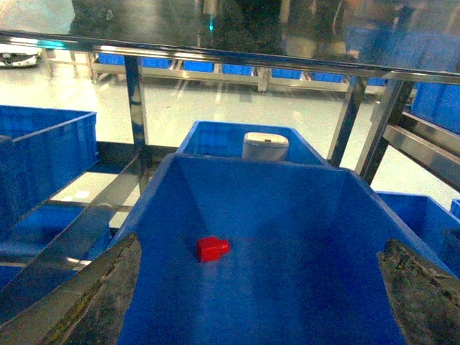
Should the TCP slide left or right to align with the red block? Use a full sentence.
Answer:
To grasp the red block, the jaws have to slide left.
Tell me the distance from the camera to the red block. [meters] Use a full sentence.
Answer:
From where the picture was taken, the red block is about 0.518 meters away.
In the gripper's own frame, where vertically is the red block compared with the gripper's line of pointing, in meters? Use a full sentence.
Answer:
Looking through the wrist camera, the vertical separation between the gripper's forward line and the red block is 0.299 meters down.
